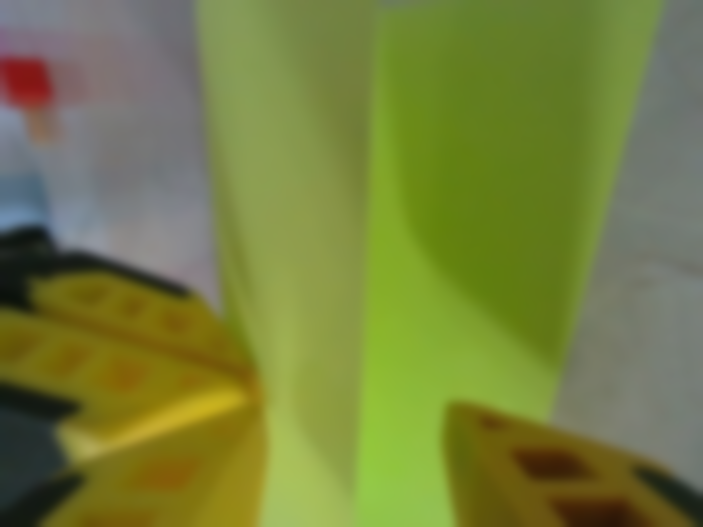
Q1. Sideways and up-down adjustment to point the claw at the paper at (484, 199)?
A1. Right 2.7 centimetres / up 4.5 centimetres

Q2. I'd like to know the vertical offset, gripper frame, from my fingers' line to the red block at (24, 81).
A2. Up 5.2 centimetres

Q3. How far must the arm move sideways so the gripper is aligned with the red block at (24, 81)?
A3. Left 27.4 centimetres

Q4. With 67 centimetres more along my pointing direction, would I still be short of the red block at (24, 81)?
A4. No

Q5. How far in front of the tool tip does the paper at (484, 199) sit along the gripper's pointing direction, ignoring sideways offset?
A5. 1.9 centimetres

